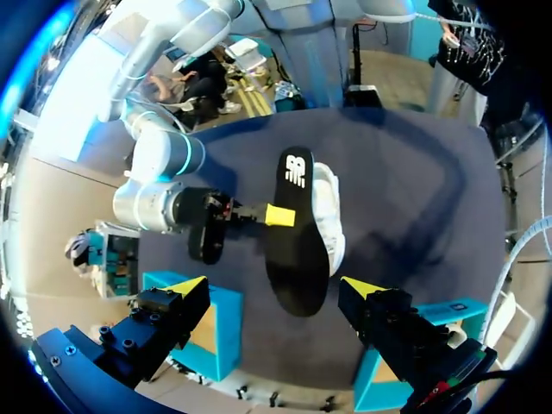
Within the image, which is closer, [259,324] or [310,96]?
[259,324]

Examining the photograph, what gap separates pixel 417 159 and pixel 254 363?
2.823 ft

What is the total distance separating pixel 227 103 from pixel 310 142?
160.5cm

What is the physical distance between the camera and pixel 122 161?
4.737 feet

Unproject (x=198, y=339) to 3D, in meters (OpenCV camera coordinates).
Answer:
(-0.301, 0.509, 0.547)

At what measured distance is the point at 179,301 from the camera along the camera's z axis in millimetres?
71

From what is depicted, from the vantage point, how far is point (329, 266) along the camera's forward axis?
22.8 centimetres

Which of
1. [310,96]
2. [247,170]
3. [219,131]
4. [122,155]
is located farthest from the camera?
[122,155]

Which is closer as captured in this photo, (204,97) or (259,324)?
(259,324)

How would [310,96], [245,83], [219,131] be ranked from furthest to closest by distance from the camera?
[245,83] → [310,96] → [219,131]

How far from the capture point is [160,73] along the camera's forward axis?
1.506m

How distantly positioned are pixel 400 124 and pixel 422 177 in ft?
0.643

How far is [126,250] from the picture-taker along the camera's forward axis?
1.415m

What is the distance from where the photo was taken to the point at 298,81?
2.513 ft

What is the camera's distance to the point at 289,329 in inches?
18.23

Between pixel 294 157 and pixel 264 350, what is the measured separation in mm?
576

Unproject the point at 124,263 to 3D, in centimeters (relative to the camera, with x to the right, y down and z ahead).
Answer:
(-158.3, 55.2, 138.2)

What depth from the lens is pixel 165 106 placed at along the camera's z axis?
1.494 m

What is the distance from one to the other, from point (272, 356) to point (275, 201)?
52.2 centimetres

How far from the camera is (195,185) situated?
0.687 metres

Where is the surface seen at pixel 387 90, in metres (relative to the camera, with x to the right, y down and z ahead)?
(1.101, -1.181, 1.229)

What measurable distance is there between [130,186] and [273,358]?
626 millimetres

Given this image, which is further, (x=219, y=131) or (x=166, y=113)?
(x=166, y=113)
